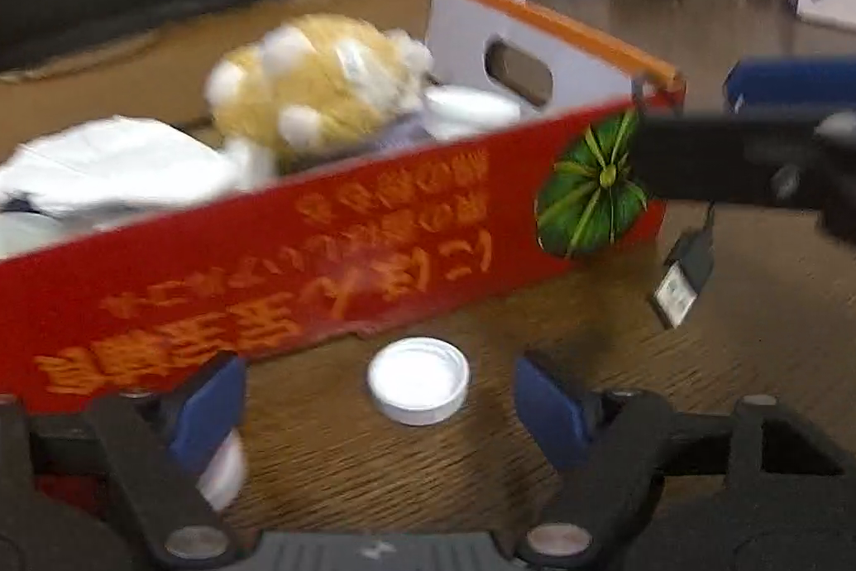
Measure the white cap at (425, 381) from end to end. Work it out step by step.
Physical size ≈ 3.2 cm
Opposite edges: (366, 381), (471, 381)
Apparent size = 471 − 366 = 105 px
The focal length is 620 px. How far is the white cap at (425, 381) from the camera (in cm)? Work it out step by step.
Depth = focal length × physical size ÷ apparent size = 620 × 3.2 ÷ 105 = 18.9 cm
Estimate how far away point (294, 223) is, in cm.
17.4
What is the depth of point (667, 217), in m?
0.254
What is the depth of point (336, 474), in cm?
16.7
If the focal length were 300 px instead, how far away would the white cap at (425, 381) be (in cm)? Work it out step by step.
Depth = focal length × physical size ÷ apparent size = 300 × 3.2 ÷ 105 = 9.1 cm
